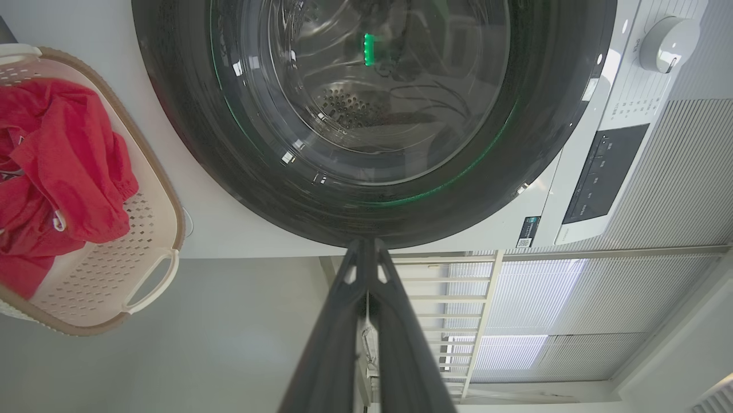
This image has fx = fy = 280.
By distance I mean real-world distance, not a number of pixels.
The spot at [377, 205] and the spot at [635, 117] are 33.8 cm apart.
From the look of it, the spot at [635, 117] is 32.6 cm from the camera.
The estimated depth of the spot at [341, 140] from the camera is 38.3 cm.
